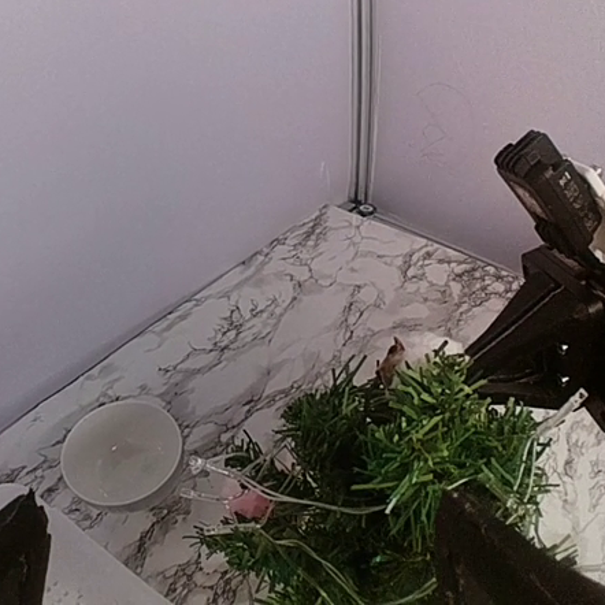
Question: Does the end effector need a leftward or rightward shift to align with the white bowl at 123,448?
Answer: Left.

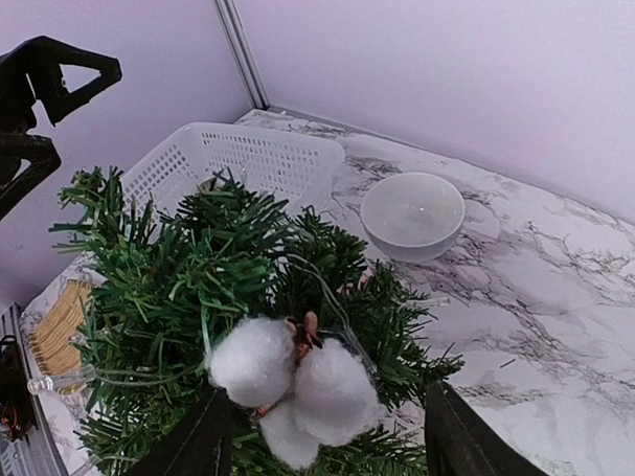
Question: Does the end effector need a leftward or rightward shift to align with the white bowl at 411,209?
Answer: Right.

